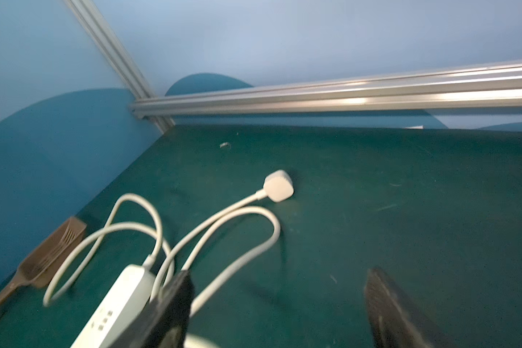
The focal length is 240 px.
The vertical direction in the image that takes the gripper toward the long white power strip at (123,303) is down.
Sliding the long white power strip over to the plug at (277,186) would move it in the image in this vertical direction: up.
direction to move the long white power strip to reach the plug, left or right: right
